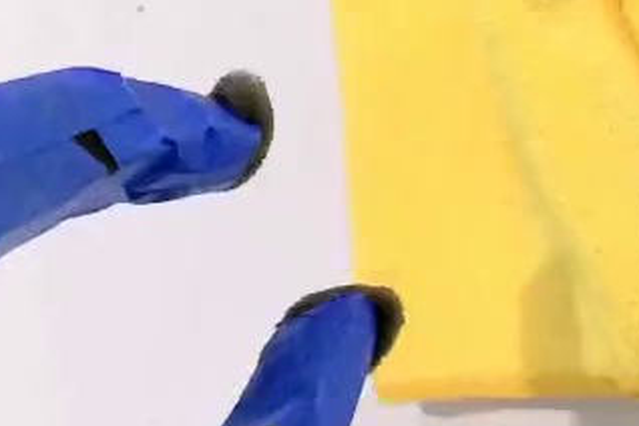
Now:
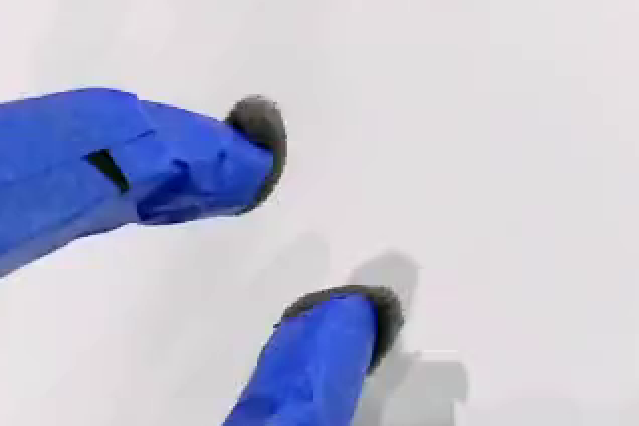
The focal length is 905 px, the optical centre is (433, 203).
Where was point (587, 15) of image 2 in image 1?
out of view
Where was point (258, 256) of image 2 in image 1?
out of view
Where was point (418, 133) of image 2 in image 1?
out of view
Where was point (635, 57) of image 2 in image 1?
out of view
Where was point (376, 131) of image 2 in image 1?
out of view
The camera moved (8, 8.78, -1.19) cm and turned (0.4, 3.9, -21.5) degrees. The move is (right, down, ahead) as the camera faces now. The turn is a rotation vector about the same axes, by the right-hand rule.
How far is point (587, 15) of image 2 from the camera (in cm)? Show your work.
Match in image 1: out of view, so can't triangulate
Estimated depth ≈ 17.0 cm
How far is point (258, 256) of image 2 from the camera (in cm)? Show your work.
Match in image 1: out of view, so can't triangulate
Estimated depth ≈ 20.7 cm
